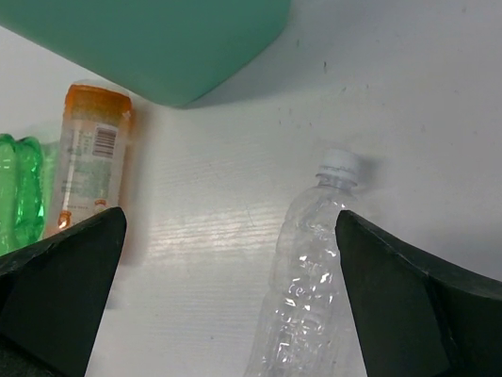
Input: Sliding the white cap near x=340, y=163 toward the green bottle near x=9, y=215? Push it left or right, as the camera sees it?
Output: left
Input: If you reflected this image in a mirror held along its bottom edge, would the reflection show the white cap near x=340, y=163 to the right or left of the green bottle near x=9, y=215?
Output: right
